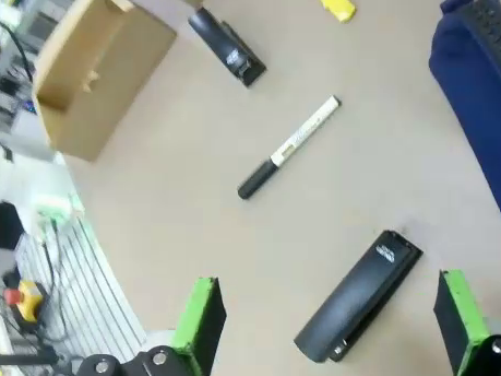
Query: What length does the stapler at (356, 295) have?
Result: 4.6 inches.
Query: How far back from the lens is the stapler at (356, 295)?
Result: 11.0 inches.
